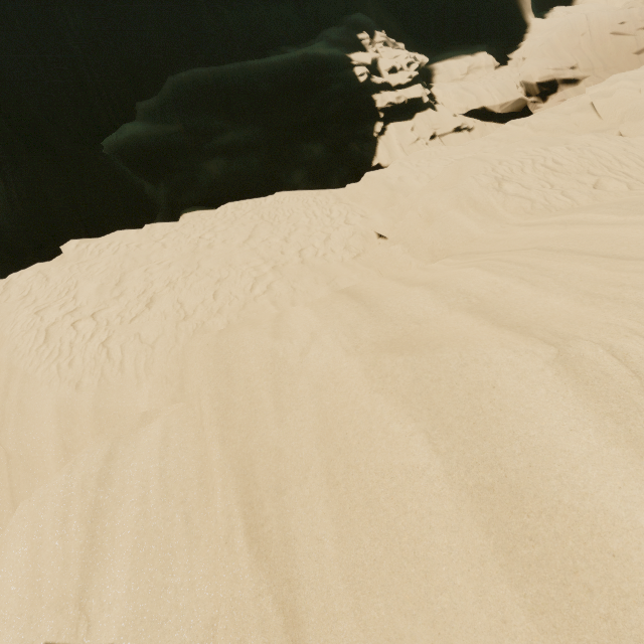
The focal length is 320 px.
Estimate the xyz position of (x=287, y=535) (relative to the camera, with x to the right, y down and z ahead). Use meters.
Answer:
(-0.24, 1.49, 2.25)

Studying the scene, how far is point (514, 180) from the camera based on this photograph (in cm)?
636

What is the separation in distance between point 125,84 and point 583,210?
2243 cm

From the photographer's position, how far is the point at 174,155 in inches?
642

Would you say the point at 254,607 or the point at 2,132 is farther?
the point at 2,132

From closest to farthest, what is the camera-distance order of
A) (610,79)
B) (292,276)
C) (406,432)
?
(406,432), (292,276), (610,79)

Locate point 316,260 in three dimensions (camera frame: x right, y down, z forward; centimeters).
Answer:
(-15, -168, 875)

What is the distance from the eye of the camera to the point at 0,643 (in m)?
2.60

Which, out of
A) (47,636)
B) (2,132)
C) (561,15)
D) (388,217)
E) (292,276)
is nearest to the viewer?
(47,636)

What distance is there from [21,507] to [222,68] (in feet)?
69.1

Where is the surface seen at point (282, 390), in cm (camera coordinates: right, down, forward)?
(-35, 60, 281)

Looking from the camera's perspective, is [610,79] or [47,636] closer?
[47,636]

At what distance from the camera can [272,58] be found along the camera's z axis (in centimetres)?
1747

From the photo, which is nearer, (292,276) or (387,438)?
(387,438)

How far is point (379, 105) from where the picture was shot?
18016 mm

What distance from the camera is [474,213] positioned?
5.90m

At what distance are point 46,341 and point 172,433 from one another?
5.38 m

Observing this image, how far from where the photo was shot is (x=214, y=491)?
2750mm

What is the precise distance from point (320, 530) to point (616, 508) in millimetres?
1654

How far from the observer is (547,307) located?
8.54ft

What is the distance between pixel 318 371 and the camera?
279 centimetres

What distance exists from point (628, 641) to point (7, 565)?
447cm

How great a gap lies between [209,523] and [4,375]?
21.2ft
